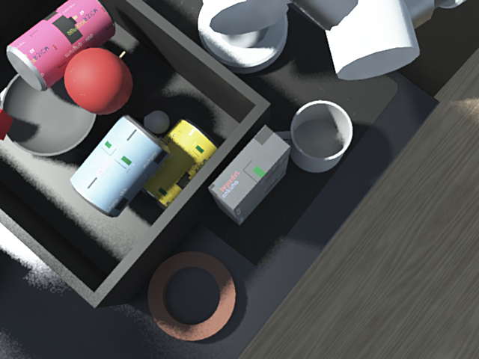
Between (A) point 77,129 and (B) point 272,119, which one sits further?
(B) point 272,119

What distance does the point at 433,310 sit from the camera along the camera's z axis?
177.4cm

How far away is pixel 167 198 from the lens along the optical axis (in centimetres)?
83.0

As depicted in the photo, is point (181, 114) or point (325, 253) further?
point (325, 253)

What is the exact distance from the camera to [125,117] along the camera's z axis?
77.9 cm

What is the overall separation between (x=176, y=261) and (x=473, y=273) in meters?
1.186

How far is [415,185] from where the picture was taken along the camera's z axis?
183.1cm

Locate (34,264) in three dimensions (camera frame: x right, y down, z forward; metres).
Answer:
(-0.281, 0.117, 0.891)

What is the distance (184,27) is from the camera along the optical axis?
0.938m

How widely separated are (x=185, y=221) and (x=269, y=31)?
29.0 centimetres

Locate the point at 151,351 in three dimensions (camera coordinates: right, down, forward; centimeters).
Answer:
(-11.7, 23.0, 86.7)

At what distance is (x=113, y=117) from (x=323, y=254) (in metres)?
1.027

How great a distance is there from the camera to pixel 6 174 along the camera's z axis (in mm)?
909

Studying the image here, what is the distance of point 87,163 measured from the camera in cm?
78.1

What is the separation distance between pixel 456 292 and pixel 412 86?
103.4 cm

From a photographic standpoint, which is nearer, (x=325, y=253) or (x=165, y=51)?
(x=165, y=51)

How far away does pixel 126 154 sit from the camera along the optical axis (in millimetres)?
766
